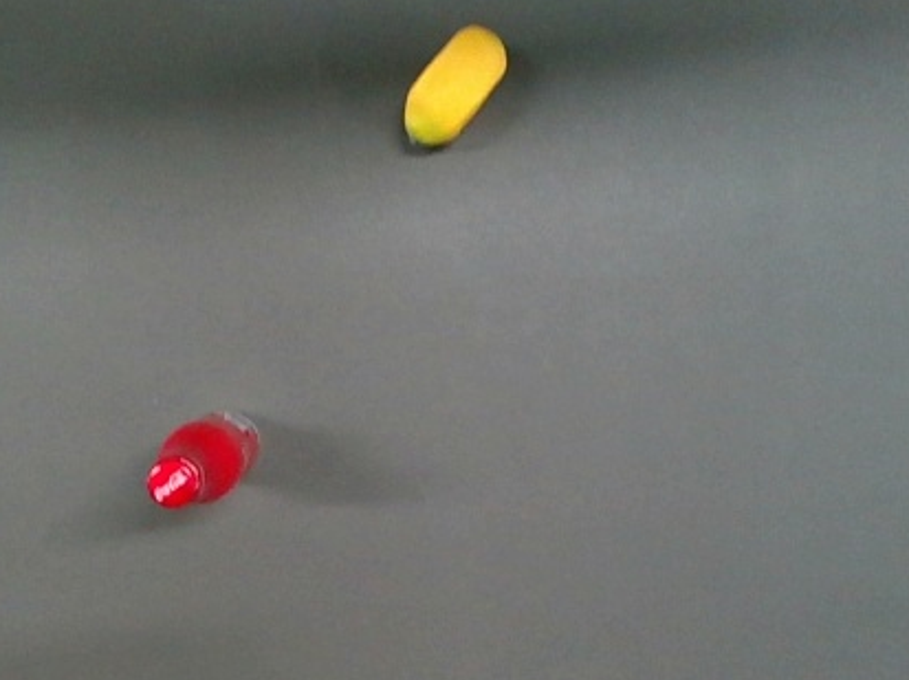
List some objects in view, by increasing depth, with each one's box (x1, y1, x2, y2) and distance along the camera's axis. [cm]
1. red bottle: [147, 412, 260, 508], 49.9 cm
2. yellow toy fruit: [403, 24, 506, 147], 56.4 cm

